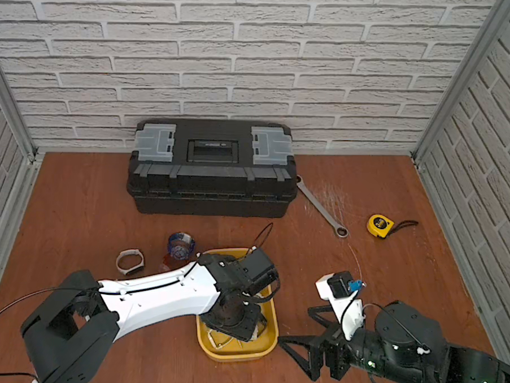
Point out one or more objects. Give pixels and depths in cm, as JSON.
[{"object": "silver combination wrench", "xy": [341, 231], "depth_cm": 105.4}]
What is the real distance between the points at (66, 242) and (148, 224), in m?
0.21
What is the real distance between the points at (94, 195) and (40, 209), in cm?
14.3
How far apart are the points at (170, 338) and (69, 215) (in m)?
0.43
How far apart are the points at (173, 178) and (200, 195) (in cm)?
7.9
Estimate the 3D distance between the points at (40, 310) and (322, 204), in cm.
81.4
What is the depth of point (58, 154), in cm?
124.0
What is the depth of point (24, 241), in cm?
103.4
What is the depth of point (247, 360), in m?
0.85
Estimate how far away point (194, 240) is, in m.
1.02
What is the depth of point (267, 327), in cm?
88.3
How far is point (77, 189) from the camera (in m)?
1.14
